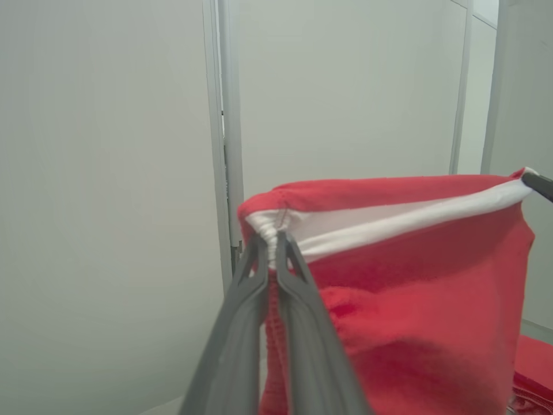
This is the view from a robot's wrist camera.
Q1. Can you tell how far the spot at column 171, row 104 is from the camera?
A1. 56.5cm.

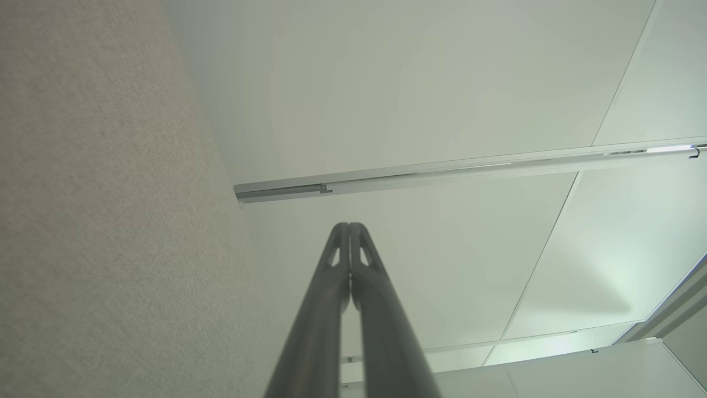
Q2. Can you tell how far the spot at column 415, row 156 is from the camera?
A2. 71.5cm.

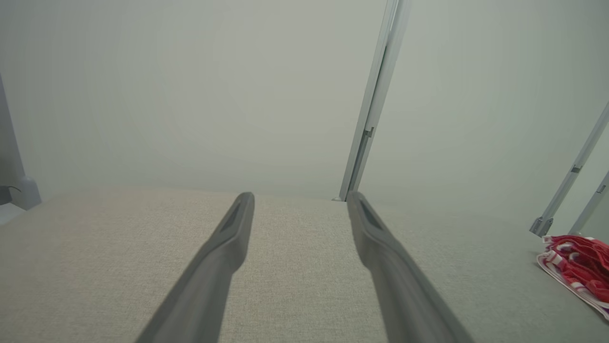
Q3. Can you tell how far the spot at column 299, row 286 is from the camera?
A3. 26.8cm.

